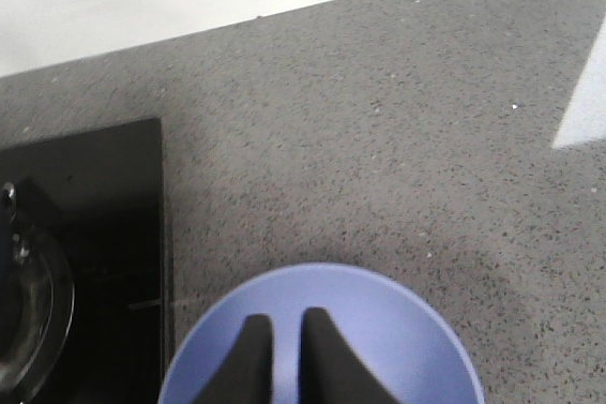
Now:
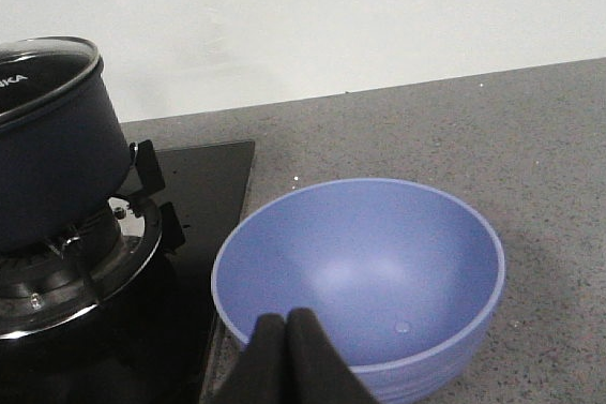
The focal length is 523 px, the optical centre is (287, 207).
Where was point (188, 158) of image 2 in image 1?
[80, 151]
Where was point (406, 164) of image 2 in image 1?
[345, 146]
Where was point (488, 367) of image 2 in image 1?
out of view
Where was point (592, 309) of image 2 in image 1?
[556, 366]
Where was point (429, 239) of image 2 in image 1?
[395, 331]
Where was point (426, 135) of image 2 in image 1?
[363, 95]
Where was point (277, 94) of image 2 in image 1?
[173, 26]
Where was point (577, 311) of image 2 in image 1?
[542, 369]
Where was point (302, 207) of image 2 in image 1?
[245, 301]
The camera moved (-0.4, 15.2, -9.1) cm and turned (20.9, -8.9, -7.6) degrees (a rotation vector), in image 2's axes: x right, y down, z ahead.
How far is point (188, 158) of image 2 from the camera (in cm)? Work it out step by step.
In image 1: (80, 151)
Lens distortion: small
Without the rotation = (80, 151) rotated by (-20.9, 8.9, 7.6) degrees = (163, 322)
Shift in y = 322 - 158 = 164 px
Pixels from centre = 322 - 207 = 115 px
Depth = (focal length * move down - pixels from centre * move ahead) / shift = (523 * 15.2 - 115 * (-9.1)) / 164 = (7949.6 - (-1046.5)) / 164 = 8996.1 / 164 = 54.9 cm
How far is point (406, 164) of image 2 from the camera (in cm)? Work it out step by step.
In image 1: (345, 146)
Lens distortion: small
Without the rotation = (345, 146) rotated by (-20.9, 8.9, 7.6) degrees = (428, 355)
Shift in y = 355 - 164 = 191 px
Pixels from centre = 355 - 207 = 148 px
Depth = (focal length * move down - pixels from centre * move ahead) / shift = (523 * 15.2 - 148 * (-9.1)) / 191 = (7949.6 - (-1346.8)) / 191 = 9296.4 / 191 = 48.7 cm
